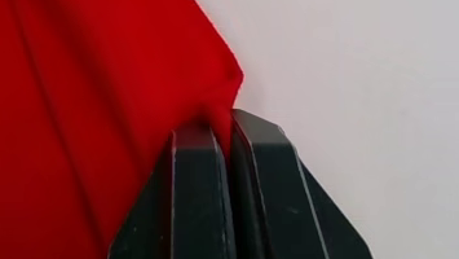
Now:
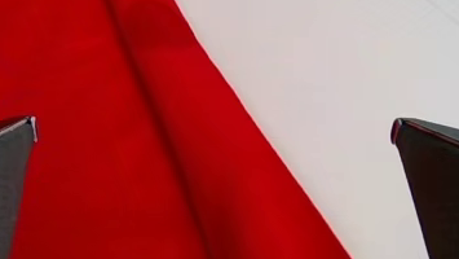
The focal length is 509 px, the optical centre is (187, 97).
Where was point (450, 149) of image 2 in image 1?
on the gripper
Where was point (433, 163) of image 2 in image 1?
on the gripper
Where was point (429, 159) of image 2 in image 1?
on the gripper
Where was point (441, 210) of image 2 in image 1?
on the gripper
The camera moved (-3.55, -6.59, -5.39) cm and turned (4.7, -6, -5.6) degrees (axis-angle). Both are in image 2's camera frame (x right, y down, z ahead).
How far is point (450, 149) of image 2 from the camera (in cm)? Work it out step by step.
Same point in image 1: it moves with the camera, so can't triangulate
Depth ≈ 8.2 cm
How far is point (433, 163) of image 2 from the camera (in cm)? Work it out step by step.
Same point in image 1: it moves with the camera, so can't triangulate
Depth ≈ 8.7 cm
